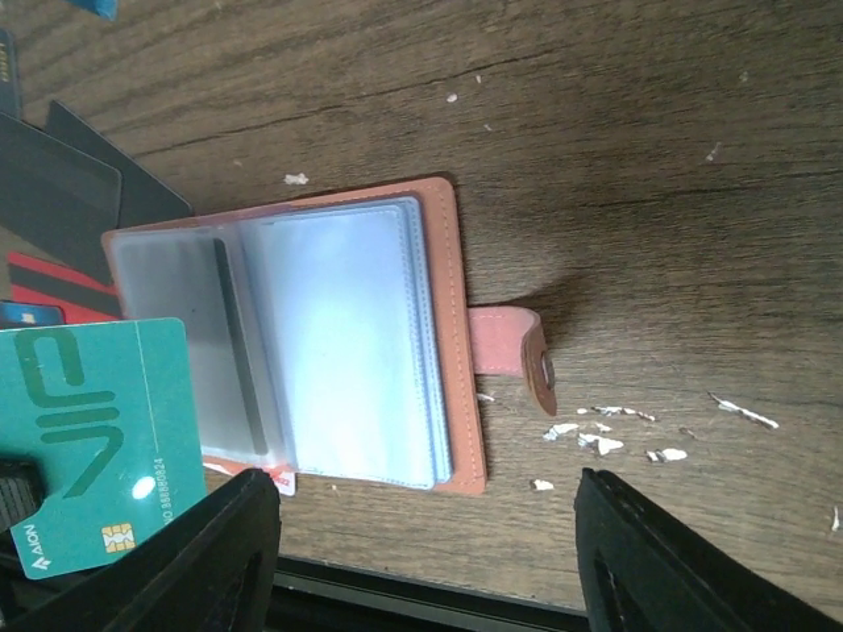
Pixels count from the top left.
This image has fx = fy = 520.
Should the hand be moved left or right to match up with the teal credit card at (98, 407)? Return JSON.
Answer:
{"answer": "left"}
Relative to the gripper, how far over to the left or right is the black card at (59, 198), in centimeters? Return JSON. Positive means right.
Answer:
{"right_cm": -16.4}
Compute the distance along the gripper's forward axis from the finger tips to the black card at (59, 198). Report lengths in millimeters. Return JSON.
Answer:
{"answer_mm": 154}
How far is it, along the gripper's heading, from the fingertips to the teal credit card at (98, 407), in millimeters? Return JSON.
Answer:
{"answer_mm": 50}
